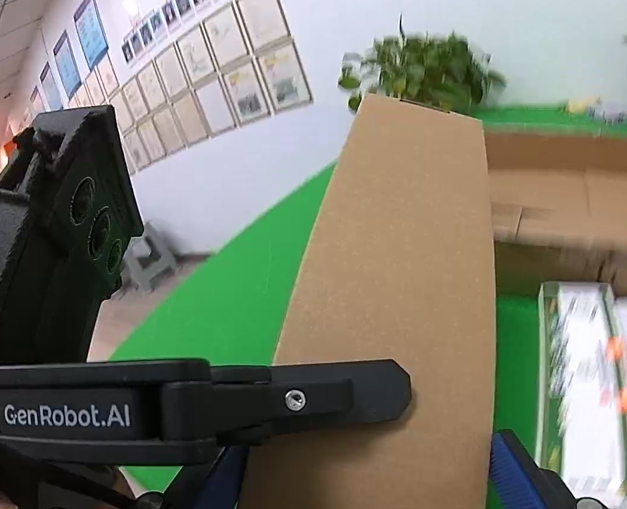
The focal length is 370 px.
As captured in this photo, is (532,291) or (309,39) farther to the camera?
(309,39)

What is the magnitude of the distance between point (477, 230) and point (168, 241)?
301.0 cm

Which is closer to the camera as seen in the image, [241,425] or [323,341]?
[241,425]

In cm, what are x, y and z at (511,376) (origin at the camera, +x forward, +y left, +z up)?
(22.8, -14.3, -8.5)

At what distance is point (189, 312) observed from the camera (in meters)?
0.493

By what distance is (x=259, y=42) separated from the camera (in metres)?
1.503

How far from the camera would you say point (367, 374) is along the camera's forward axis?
0.317ft

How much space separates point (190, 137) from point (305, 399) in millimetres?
2270

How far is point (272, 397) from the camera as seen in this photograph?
80 millimetres

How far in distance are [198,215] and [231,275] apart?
205.2 cm

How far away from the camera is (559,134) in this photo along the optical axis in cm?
44.9

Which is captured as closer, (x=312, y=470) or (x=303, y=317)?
(x=312, y=470)

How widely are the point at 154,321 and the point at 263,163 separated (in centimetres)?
149.1

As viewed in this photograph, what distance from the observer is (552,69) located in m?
0.942

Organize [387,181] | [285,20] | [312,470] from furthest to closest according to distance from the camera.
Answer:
[285,20]
[387,181]
[312,470]

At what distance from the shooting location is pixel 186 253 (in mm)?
2814

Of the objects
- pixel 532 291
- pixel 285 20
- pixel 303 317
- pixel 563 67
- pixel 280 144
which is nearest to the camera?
pixel 303 317

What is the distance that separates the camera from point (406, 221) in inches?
5.72

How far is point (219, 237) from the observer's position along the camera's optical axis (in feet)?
8.102

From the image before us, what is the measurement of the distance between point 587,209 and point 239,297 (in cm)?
46.3

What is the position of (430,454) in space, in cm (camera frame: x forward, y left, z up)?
(9.4, -3.4, -5.9)

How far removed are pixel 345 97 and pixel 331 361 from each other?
1.519 meters

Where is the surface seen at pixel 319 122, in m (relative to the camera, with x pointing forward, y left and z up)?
(1.593, -0.011, 0.596)
